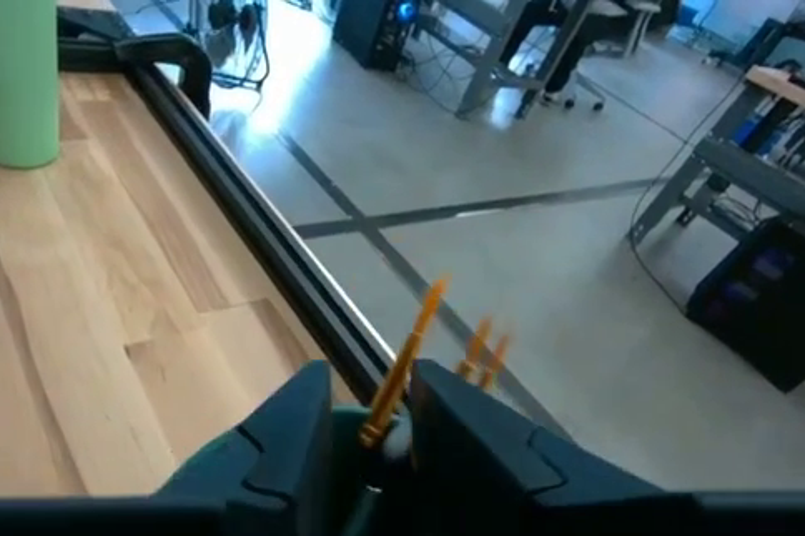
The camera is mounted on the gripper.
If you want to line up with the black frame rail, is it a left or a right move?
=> left
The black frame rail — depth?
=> 44.2 centimeters
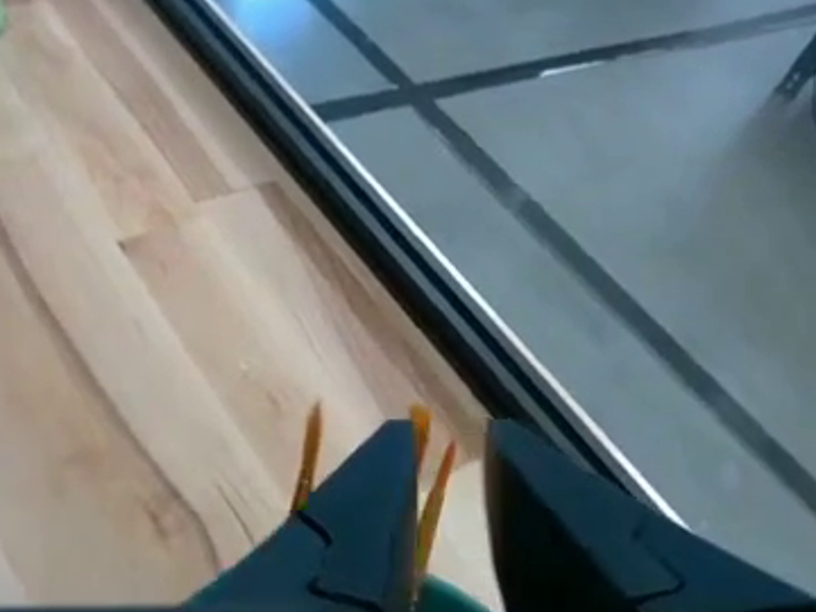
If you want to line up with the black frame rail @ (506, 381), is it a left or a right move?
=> right
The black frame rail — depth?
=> 31.1 centimeters
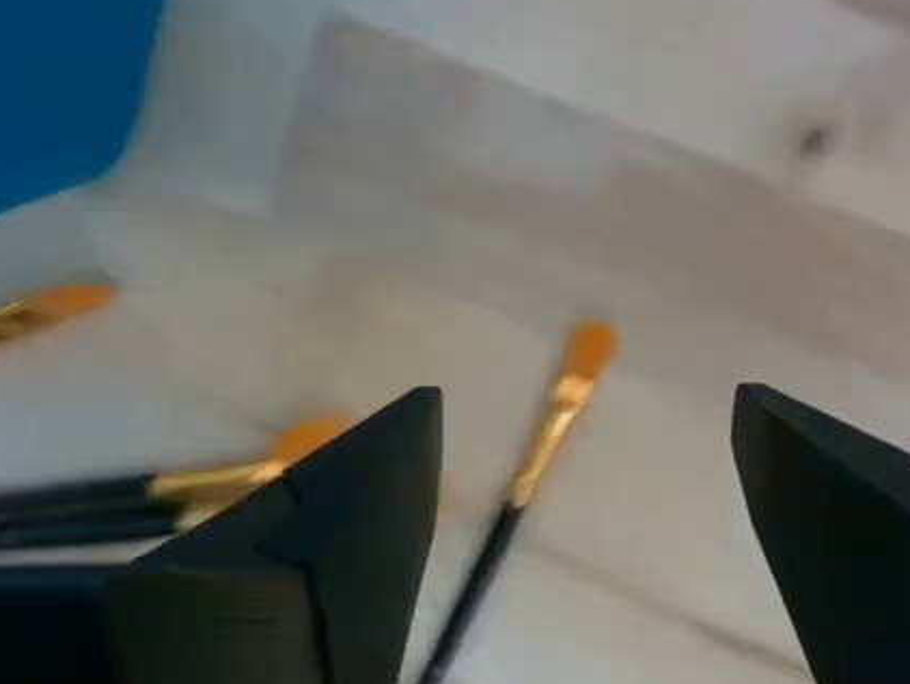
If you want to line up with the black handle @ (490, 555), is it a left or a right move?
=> left
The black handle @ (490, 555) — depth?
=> 16.0 centimeters
